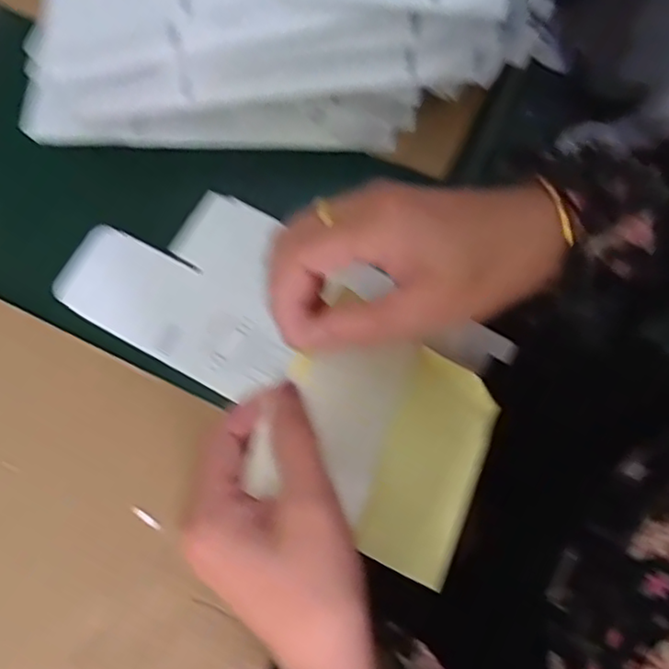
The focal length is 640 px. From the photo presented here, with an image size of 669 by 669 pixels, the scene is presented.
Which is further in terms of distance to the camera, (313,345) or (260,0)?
(260,0)

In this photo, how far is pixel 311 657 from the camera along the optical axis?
26.7 cm

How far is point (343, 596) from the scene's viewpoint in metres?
0.27

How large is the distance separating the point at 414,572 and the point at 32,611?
0.731ft

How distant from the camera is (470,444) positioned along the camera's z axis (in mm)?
349

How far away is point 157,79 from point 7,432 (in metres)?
0.24

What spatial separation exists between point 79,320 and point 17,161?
135 mm

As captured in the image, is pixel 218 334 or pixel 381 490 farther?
pixel 218 334

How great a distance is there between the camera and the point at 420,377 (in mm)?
350

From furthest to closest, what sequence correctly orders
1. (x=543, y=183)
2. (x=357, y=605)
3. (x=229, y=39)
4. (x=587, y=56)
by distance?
(x=587, y=56) → (x=229, y=39) → (x=543, y=183) → (x=357, y=605)

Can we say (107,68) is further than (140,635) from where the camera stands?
Yes

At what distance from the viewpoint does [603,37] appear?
1.15 metres

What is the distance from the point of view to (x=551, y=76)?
51.91 inches

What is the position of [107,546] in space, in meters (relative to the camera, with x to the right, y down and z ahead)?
(-0.134, 0.125, 0.374)

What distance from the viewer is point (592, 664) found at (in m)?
0.26

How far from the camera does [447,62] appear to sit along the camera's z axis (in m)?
0.39

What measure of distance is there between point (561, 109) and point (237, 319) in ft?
3.90

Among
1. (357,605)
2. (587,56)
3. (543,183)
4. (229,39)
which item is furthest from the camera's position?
(587,56)

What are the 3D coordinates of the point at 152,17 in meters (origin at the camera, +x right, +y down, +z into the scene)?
(-0.109, -0.190, 0.380)

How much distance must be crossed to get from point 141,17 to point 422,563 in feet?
1.16

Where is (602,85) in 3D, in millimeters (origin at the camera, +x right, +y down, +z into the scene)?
(519, -481, 1231)

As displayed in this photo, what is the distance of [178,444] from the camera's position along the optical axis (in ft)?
1.28

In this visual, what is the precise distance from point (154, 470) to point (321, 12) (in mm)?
287
